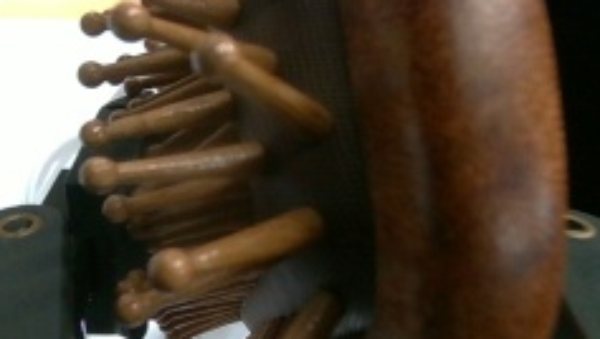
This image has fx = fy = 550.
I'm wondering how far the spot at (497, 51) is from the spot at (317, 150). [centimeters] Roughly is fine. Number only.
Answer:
3
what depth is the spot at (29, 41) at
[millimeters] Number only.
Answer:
276
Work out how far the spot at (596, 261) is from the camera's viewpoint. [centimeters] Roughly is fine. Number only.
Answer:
8
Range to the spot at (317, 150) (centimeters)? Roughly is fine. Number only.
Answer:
8
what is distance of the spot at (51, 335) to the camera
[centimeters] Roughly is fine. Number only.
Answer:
6
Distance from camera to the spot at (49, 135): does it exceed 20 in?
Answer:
no
